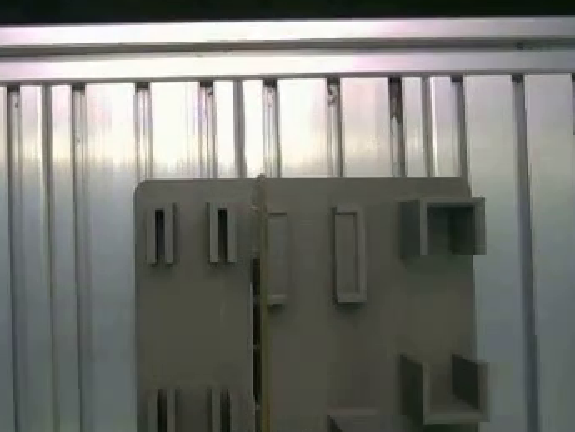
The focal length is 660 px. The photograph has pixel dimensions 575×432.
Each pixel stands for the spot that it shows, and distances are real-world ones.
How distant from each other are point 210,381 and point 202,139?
0.484 feet

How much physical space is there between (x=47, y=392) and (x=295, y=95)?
238 millimetres

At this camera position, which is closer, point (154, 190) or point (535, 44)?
point (154, 190)

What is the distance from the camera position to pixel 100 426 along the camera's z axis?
393mm

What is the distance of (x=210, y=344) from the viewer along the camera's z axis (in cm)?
39.5

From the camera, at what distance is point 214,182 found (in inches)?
15.67

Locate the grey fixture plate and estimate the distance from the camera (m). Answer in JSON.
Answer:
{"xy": [362, 354], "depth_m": 0.408}

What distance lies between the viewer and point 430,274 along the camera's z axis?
16.40 inches

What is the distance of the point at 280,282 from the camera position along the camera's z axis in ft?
1.298

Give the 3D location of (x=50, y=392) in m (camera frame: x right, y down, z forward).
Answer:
(-0.145, 0.108, 0.391)

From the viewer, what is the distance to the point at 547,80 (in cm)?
43.9

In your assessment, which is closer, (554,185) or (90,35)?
(90,35)

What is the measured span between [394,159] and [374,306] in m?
0.093

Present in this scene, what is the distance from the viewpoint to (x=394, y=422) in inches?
16.12

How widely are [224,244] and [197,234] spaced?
0.017 m

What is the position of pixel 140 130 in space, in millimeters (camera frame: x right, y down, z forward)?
(-92, -53, 405)

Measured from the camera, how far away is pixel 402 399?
16.11 inches
